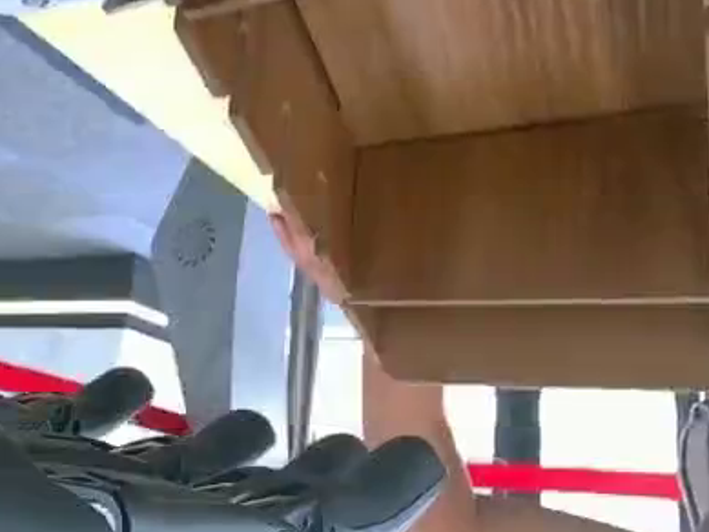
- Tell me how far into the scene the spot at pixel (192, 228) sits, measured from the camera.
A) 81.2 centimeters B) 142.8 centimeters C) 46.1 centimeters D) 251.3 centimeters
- B
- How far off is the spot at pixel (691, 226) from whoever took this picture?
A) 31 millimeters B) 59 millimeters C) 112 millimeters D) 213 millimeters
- D
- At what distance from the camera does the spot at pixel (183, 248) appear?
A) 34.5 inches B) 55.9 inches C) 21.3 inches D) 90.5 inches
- B
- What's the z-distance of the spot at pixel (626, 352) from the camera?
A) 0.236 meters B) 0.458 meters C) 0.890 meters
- A
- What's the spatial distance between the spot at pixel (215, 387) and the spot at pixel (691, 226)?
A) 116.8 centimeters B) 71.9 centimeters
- A
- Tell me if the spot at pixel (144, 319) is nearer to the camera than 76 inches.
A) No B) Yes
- A
